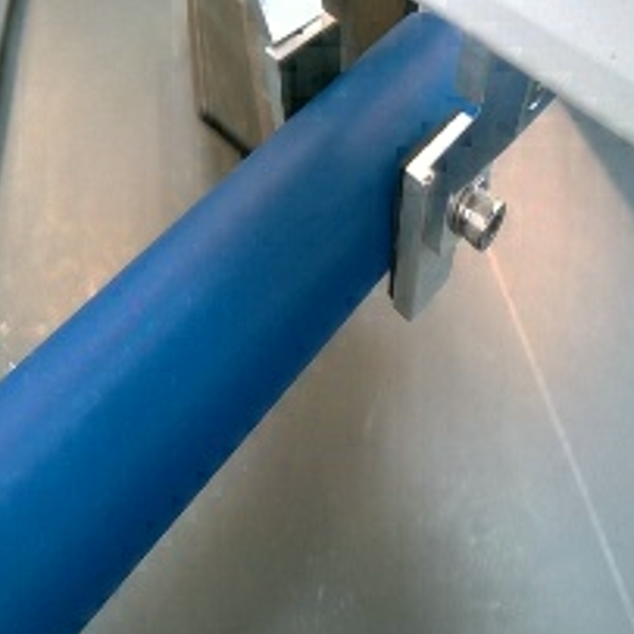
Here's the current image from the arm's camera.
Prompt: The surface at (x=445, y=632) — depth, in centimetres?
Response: approx. 16.5 centimetres

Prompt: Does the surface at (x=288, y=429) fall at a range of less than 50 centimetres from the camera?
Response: yes

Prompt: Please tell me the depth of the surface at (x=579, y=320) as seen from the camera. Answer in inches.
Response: approx. 8.5 inches

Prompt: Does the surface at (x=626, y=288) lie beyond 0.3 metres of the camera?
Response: no

